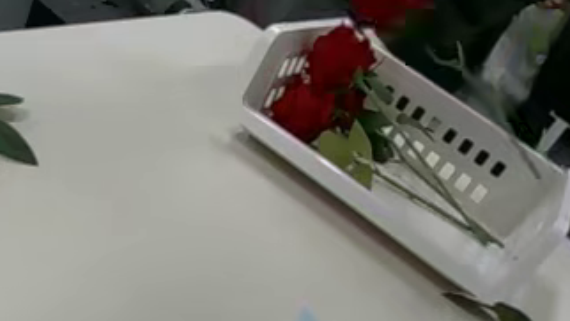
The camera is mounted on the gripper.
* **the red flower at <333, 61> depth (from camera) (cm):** 78.4
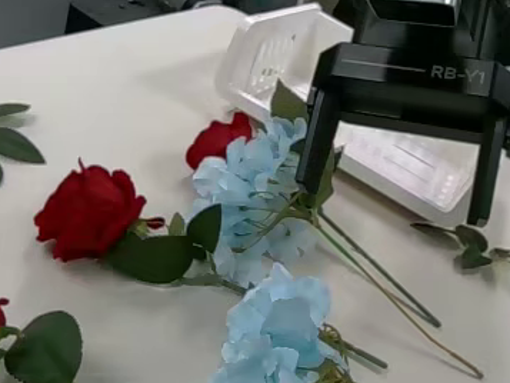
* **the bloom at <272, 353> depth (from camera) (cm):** 35.1
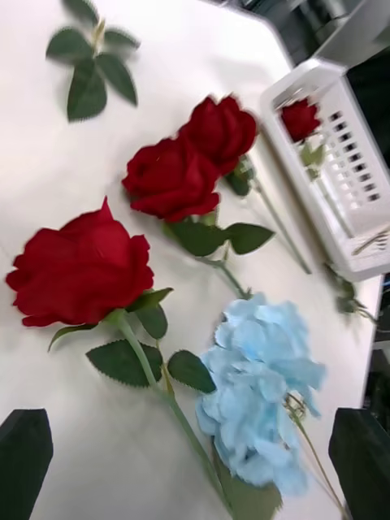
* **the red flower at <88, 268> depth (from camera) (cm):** 16.9
